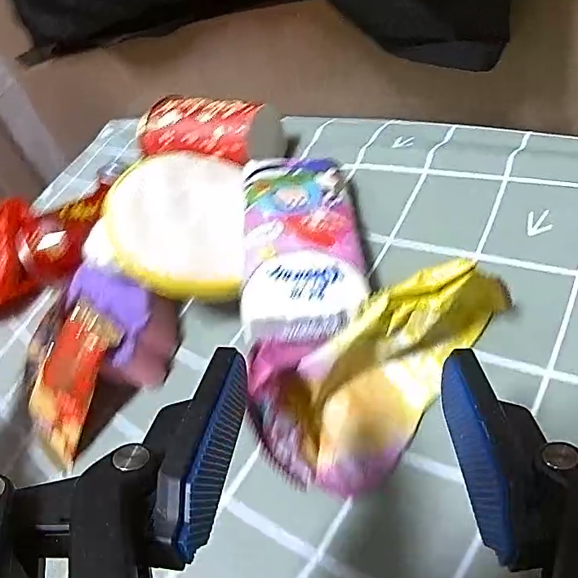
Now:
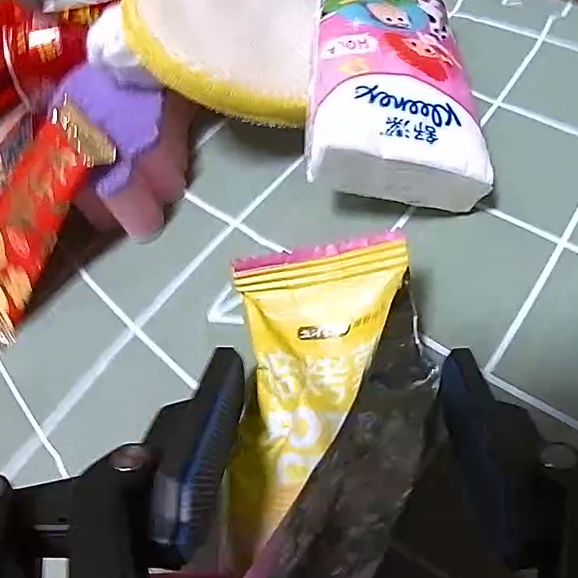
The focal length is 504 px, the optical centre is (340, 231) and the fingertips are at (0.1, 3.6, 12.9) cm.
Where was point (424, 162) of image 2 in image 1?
[316, 317]
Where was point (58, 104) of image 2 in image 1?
[75, 302]
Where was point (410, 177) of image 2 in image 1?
[307, 330]
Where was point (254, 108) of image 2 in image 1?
[207, 289]
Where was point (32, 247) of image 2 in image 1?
[76, 405]
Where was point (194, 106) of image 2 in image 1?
[166, 296]
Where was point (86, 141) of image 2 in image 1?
[101, 328]
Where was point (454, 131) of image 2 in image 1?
[339, 284]
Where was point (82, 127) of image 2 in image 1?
[95, 318]
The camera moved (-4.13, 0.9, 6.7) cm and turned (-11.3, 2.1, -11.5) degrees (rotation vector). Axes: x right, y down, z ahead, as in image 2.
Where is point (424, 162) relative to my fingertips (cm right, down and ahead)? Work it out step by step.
Match in image 1: (316, 317)
Lens distortion: small
Without the rotation = (316, 317) rotated by (11.3, -2.1, 11.5) degrees = (291, 209)
Shift in x = 291 - 424 = -133 px
Pixels from centre = 291 - 340 = -49 px
Depth = (focal length * move right - pixels from centre * move ahead) / shift = (504 * (-4.13) - (-49) * 6.7) / (-133) = (-2081.52 - (-328.3)) / (-133) = -1753.22 / (-133) = 13.2 cm
Right of the camera = (x - centre x) * depth / focal length = (424 - 340) * 13.2 / 504 = 2.2 cm
Down from the camera = (y - centre y) * depth / focal length = (162 - 231) * 13.2 / 504 = -1.8 cm
From the fingertips = (right, down, depth) - fingertips = (2.2, -1.8, 13.2) - (0.1, 3.6, 12.9) = (2.1, -5.4, 0.3) cm
Between the fingers? no
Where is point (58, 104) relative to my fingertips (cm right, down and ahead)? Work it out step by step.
Match in image 1: (75, 302)
Lens distortion: too large to triangulate
Depth ≈ 16.0 cm
Right of the camera ≈ -10.4 cm
Down from the camera ≈ -4.7 cm
From the fingertips = (right, down, depth) - fingertips = (-10.4, -4.7, 16.0) - (0.1, 3.6, 12.9) = (-10.5, -8.3, 3.1) cm
Between the fingers? no
